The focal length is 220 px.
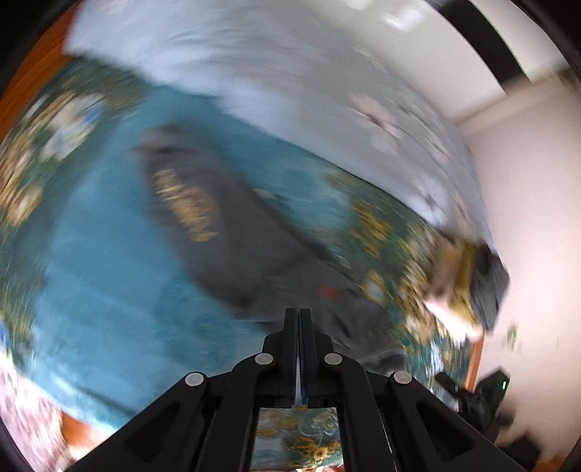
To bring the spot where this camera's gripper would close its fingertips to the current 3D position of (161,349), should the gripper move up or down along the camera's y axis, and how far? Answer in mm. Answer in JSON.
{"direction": "down", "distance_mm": 120}

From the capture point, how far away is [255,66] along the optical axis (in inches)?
15.77

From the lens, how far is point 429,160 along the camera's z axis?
0.706 metres

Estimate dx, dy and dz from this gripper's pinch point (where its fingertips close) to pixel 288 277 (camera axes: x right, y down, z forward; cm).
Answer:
(-0.9, 1.2, 27.5)

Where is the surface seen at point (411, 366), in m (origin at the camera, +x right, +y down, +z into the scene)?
(0.338, 0.325, 0.510)

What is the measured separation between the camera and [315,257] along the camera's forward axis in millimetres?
442

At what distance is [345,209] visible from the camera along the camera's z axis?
0.511 m

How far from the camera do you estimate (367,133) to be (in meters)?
0.543

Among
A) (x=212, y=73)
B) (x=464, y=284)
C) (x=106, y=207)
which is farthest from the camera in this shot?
(x=464, y=284)

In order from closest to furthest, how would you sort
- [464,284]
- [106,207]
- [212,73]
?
[106,207] → [212,73] → [464,284]

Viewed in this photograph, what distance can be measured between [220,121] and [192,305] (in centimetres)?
38.4

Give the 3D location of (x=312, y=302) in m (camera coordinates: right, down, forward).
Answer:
(0.036, 0.094, 0.412)

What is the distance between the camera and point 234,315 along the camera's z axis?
354 millimetres

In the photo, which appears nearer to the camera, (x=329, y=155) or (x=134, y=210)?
(x=134, y=210)

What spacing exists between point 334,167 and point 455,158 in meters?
0.871

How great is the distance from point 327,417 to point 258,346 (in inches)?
8.77

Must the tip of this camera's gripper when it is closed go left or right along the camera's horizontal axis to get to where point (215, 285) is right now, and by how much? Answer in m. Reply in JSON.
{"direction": "left", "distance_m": 0.128}

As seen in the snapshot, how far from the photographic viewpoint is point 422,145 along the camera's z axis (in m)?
0.704

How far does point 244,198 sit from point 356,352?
1.242ft

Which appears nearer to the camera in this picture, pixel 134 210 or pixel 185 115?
pixel 134 210

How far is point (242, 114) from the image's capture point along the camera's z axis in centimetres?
43.5

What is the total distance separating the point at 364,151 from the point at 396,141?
0.651 feet

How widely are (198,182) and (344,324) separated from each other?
1.295 feet

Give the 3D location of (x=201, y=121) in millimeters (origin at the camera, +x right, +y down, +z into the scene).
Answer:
(-199, -282, 392)

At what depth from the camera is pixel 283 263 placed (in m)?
0.410

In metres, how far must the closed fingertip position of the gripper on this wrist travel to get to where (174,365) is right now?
0.289
